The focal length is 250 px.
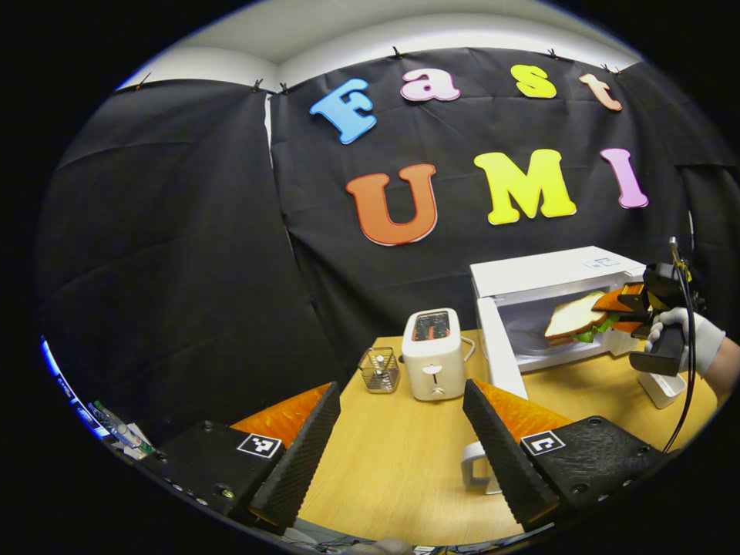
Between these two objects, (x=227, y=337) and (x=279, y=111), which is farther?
(x=279, y=111)

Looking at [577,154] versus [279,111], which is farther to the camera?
[279,111]

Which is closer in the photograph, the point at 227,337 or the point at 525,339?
the point at 525,339

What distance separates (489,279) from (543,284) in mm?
122

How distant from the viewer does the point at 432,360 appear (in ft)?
1.355

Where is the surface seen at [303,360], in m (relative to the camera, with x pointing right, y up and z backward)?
(-0.244, -0.327, -0.806)

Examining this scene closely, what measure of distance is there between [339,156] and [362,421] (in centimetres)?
89.3

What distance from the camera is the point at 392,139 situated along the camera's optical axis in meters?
0.724

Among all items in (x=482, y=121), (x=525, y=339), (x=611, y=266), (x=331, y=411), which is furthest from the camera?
(x=482, y=121)

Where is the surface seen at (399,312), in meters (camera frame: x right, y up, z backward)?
(0.100, -0.136, -0.827)

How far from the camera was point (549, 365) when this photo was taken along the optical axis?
1.350 feet

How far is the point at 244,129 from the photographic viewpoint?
2.069 ft

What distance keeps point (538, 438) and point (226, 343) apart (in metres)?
0.765

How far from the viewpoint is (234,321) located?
0.650 metres

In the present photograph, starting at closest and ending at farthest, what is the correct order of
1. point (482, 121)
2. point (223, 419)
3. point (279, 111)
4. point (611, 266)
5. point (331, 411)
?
point (331, 411) → point (611, 266) → point (223, 419) → point (482, 121) → point (279, 111)

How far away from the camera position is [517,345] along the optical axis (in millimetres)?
487

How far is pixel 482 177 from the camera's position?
0.686 metres

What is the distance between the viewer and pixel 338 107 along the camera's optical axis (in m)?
0.718

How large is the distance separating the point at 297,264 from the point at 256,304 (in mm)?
217

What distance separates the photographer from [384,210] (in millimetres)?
777

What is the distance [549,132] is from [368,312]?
1027mm

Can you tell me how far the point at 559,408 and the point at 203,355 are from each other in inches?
34.62

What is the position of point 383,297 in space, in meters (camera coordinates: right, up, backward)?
(0.045, -0.076, -0.829)
